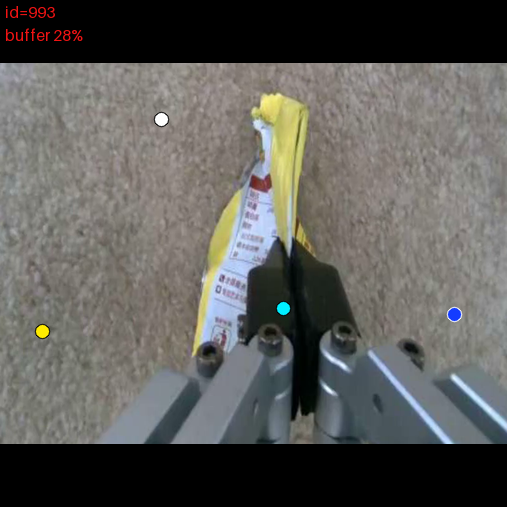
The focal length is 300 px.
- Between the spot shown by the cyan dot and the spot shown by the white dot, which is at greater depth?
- The spot shown by the white dot
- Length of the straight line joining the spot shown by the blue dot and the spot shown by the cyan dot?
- 99mm
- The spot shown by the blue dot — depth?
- 143mm
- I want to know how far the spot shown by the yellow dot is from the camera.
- 129mm
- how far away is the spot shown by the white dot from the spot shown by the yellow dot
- 88mm
